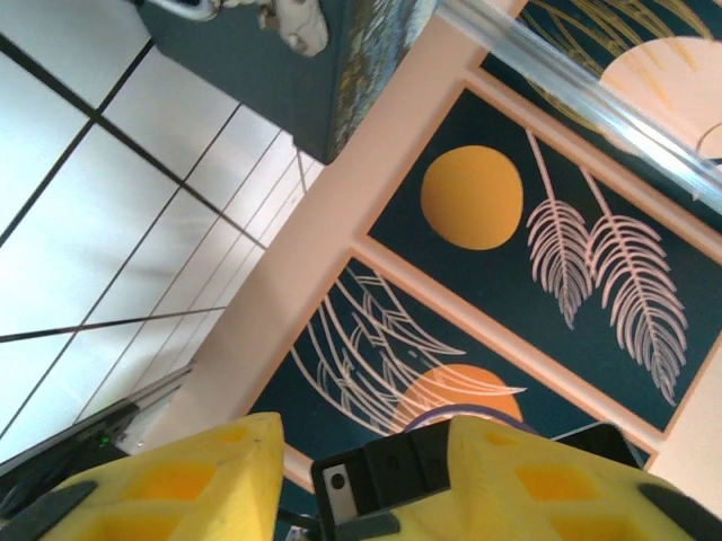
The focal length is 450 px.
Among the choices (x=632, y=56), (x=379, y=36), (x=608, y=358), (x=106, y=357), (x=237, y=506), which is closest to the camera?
(x=237, y=506)

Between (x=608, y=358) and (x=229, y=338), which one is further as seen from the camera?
(x=608, y=358)

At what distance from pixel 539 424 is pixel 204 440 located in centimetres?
78.0

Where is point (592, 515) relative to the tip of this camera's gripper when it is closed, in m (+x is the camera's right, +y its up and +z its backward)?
(0.029, 0.002, 0.036)

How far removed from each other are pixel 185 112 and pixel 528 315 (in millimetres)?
672

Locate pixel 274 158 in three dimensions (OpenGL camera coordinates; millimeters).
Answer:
(-75, 103, -399)

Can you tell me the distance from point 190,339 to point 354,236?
304mm

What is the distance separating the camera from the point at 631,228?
0.776 meters

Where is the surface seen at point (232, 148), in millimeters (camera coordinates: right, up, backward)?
(-84, 83, -295)

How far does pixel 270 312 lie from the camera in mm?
705

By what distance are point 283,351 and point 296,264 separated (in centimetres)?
13.9

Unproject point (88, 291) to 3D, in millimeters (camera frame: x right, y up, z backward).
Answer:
(-143, -10, -234)

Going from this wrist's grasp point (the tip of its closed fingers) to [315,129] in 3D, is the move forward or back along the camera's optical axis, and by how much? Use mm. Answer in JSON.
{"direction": "forward", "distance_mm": 43}

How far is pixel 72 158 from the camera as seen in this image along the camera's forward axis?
16.2 cm

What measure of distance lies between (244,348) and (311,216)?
0.234 metres

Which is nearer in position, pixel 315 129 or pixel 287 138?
pixel 315 129

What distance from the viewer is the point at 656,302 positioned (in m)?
0.774

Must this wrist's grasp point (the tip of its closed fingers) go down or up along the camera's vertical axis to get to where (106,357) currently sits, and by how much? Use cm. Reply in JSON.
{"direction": "down", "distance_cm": 2.7}

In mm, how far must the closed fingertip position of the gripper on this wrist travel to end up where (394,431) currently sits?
672

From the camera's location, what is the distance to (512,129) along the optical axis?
0.766 m

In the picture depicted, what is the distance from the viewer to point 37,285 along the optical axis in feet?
0.623

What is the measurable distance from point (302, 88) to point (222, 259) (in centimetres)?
36.3

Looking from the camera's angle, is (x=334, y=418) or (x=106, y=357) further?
(x=334, y=418)

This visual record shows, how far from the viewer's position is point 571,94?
0.761 meters

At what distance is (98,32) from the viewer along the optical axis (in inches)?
5.41

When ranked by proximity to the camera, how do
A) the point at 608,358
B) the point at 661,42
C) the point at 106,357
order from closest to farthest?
the point at 106,357, the point at 661,42, the point at 608,358

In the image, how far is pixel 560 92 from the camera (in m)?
0.765
